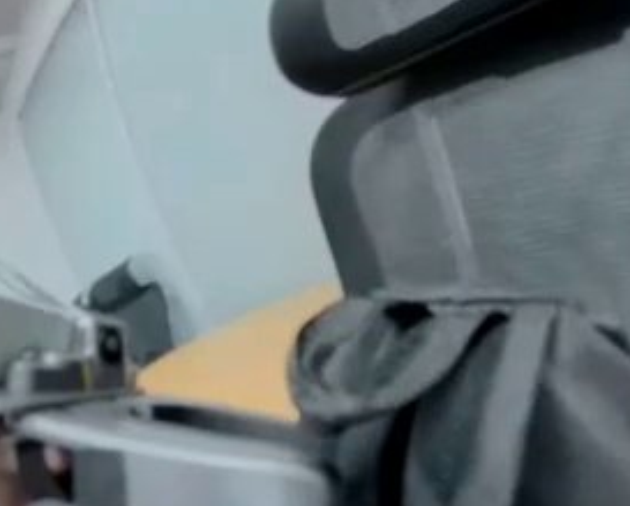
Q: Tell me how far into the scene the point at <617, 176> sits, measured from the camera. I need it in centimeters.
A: 18.2
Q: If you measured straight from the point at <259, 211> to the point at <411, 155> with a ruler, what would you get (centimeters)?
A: 89.4
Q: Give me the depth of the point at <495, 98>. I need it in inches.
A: 9.8
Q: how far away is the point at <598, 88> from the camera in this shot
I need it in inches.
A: 7.3
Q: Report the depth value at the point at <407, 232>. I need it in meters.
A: 0.339
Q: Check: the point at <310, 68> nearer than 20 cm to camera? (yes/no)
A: no
